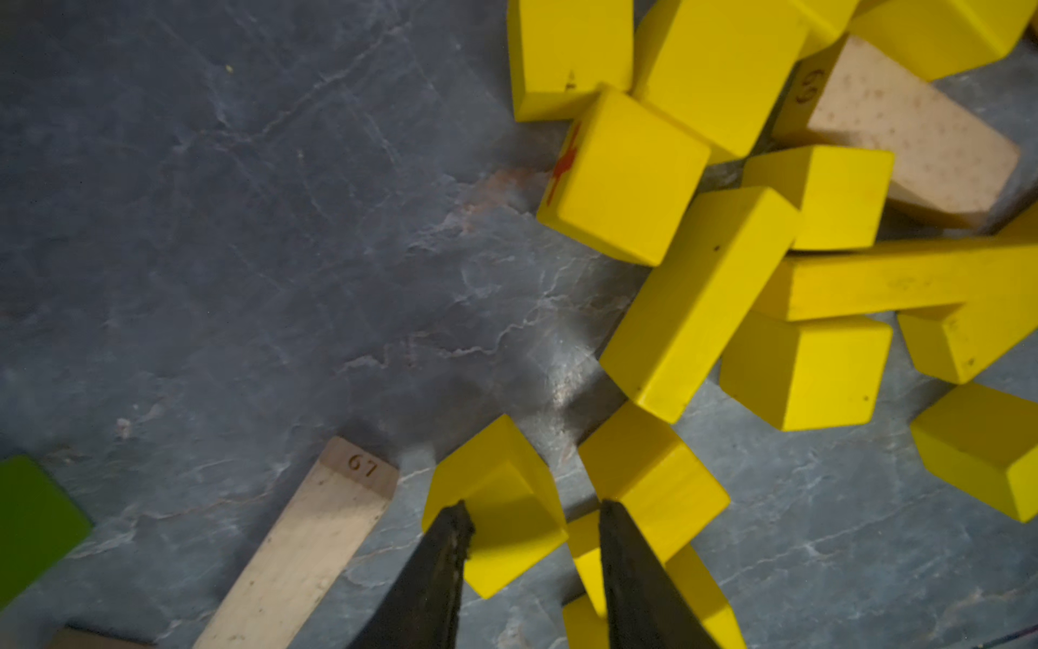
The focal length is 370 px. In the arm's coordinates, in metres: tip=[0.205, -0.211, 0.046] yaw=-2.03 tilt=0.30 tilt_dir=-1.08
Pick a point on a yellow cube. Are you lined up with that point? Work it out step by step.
Yellow cube: pixel (495, 474)
Spot straight below the gripper: (520, 512)
Offset right in the picture ~ -0.007 m
Offset up in the picture ~ 0.011 m
Picture right, in the arm's axes = (cos(yaw), sin(yaw)) = (cos(-2.03), sin(-2.03)) = (-0.443, -0.896)
Picture up, in the arm's axes = (-sin(yaw), cos(yaw)) = (0.896, -0.443)
Move = offset right * picture right + offset up * picture up = -0.007 * (-0.443, -0.896) + 0.011 * (0.896, -0.443) = (0.013, 0.001) m
Target = tip + move = (0.205, -0.211) + (0.013, 0.001) = (0.218, -0.210) m
Distance to move = sqrt(0.013**2 + 0.001**2) = 0.013 m
Lined up (within 0.02 m)? 0.013 < 0.02, so yes
